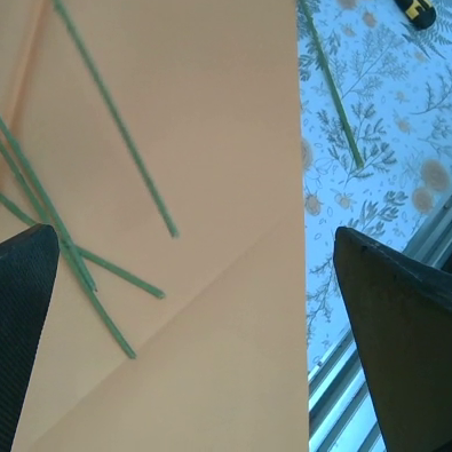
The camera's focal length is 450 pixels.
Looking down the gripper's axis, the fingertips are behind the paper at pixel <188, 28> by 33.5 centimetres.
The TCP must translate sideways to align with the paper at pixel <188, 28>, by 0.8 centimetres to the left.
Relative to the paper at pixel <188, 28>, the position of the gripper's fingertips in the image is lower.
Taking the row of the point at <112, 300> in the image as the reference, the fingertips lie above it.
